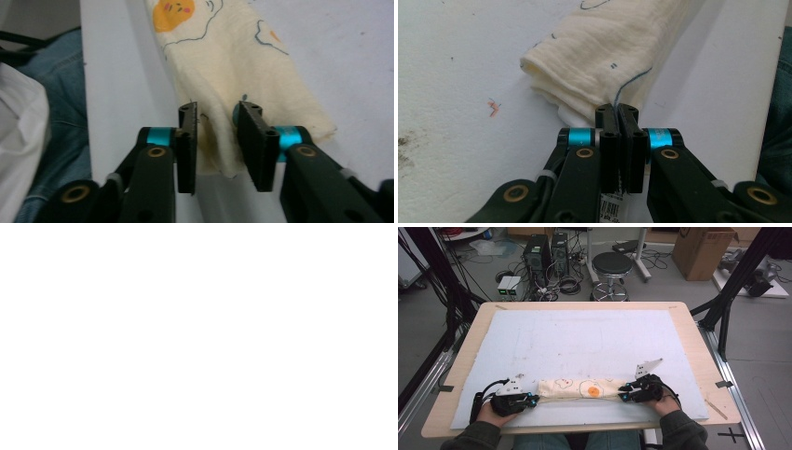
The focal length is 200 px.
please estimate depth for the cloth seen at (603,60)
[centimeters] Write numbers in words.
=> Eleven centimetres
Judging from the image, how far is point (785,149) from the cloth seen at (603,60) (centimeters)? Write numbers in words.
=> Twenty-five centimetres
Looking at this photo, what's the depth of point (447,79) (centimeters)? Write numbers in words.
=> Thirteen centimetres
